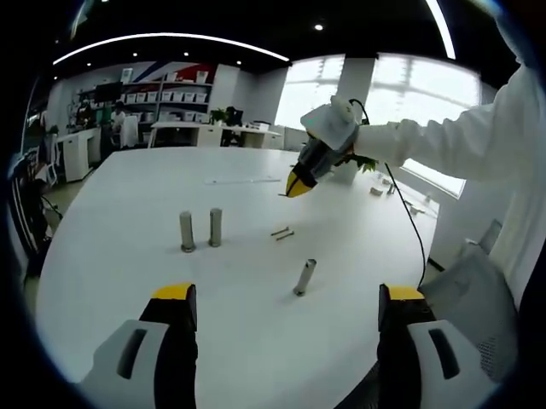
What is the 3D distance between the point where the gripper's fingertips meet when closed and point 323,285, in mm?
175

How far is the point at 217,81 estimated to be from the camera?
162.43 inches

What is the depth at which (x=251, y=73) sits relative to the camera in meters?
4.55

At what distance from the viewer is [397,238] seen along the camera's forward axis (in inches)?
18.60

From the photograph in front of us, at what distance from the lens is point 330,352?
0.16 m

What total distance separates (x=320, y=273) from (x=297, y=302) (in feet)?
0.26

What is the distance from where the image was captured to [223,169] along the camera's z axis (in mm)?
663

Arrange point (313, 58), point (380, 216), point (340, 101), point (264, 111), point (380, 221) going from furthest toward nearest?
point (264, 111) > point (313, 58) > point (380, 216) > point (380, 221) > point (340, 101)

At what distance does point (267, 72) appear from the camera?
431.1cm

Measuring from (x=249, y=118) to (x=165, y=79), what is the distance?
3.01 meters

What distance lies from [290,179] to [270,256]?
14.9 centimetres

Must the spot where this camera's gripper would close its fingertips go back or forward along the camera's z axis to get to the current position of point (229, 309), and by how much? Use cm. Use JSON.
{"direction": "forward", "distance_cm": 7.8}

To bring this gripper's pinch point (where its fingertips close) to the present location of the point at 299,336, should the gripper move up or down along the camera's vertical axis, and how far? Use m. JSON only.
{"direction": "down", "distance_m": 0.100}

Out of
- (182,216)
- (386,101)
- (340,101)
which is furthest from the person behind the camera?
(386,101)

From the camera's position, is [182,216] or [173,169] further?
[173,169]

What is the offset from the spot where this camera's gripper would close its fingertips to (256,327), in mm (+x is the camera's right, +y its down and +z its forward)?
(-37, 86, 65)

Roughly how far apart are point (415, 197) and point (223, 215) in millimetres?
1433

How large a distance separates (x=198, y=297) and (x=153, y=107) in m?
5.48

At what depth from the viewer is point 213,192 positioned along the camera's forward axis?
470 millimetres

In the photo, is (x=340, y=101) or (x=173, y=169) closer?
(x=340, y=101)

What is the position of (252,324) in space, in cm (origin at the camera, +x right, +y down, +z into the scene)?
(-3.8, 14.1, 18.4)

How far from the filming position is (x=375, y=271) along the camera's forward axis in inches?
12.57

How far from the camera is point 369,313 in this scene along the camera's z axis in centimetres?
22.3

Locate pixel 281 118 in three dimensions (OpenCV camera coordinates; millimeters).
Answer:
(-75, -2226, 4093)

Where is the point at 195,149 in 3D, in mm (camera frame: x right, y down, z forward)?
(-497, -328, 894)

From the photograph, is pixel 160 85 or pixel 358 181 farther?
pixel 160 85

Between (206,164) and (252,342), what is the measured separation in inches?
26.69
